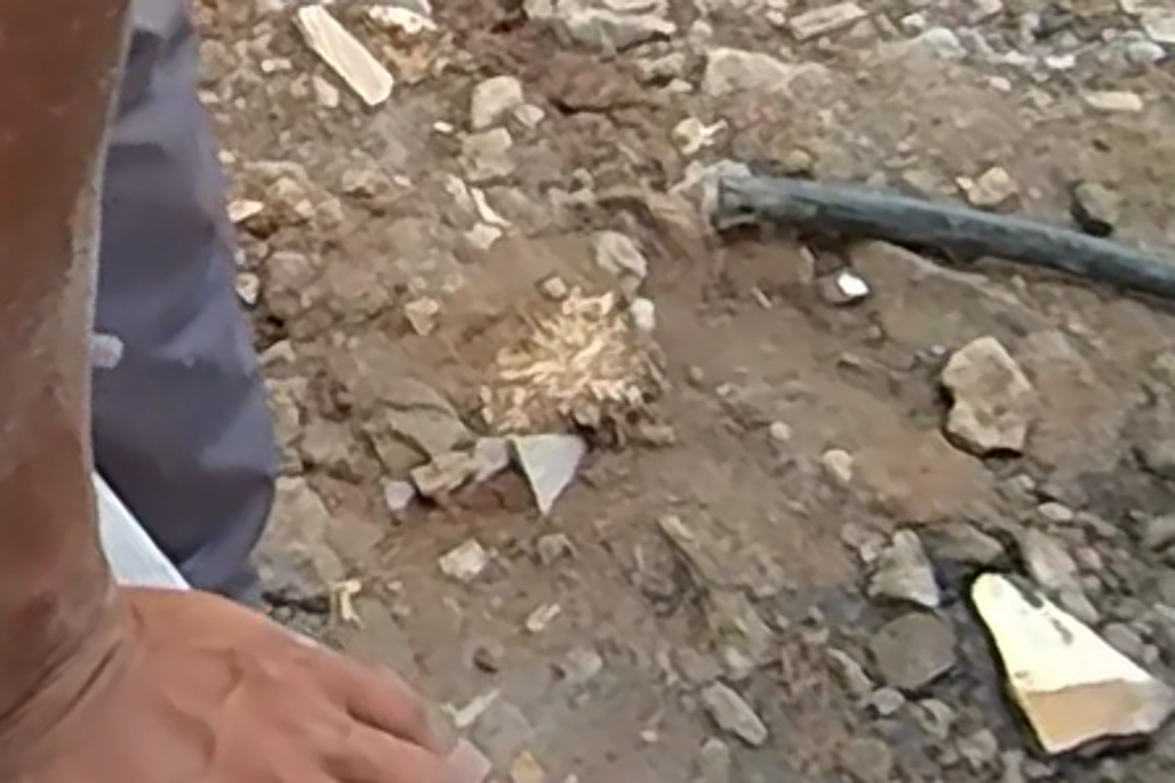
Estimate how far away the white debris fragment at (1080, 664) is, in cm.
74.4
